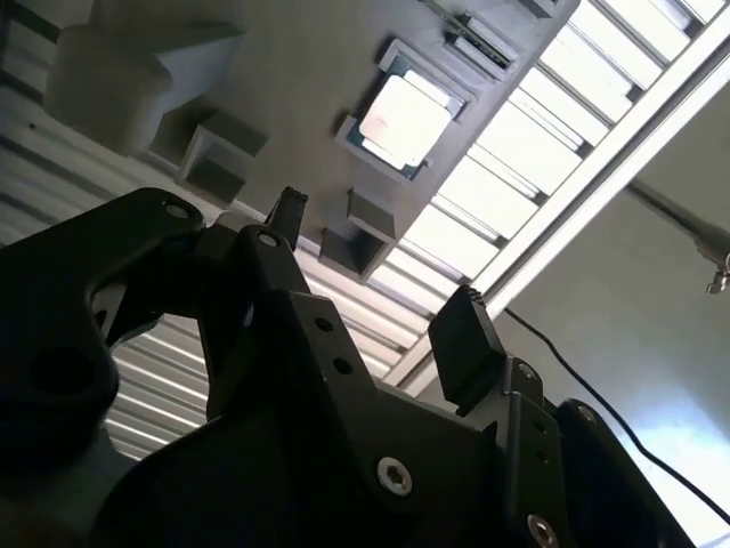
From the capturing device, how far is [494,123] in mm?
276

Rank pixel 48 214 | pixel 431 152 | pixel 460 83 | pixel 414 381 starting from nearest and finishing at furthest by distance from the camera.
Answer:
pixel 460 83 → pixel 431 152 → pixel 48 214 → pixel 414 381

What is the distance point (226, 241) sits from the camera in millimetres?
108

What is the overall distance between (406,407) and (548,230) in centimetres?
26.9

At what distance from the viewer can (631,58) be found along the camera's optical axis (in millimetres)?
257

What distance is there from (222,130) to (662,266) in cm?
136.6

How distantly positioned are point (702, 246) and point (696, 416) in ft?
4.937

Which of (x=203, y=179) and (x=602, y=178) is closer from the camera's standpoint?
(x=203, y=179)

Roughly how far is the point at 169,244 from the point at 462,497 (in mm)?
74

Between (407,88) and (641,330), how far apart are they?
1.432 m

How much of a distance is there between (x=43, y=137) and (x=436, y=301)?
0.286m

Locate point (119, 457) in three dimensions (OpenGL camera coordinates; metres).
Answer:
(-0.034, -0.025, -0.061)

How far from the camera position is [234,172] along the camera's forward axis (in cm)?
28.6

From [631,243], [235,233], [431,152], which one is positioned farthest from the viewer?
[631,243]

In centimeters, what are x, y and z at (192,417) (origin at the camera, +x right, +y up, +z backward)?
(-15.8, -13.2, -41.2)

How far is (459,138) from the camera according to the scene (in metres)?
0.273

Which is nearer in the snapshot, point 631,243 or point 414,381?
point 414,381

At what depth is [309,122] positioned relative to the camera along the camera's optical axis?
0.269 meters

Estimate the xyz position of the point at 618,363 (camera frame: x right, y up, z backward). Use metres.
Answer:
(0.825, -0.292, -1.449)

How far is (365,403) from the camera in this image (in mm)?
72

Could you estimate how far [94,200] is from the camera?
0.302 meters

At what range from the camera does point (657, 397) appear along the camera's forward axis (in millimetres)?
1532
